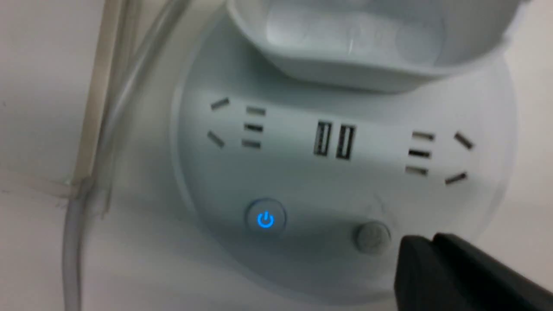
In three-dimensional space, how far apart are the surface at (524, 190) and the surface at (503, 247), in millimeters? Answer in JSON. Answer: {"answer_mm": 29}
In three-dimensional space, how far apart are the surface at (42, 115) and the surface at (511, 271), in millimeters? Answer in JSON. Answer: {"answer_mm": 181}
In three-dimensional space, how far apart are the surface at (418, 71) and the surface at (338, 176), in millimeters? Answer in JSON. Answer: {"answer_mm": 60}
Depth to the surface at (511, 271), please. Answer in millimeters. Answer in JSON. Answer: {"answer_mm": 95}
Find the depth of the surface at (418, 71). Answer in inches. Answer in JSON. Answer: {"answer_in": 4.6}
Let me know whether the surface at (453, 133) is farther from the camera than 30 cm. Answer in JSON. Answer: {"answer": false}
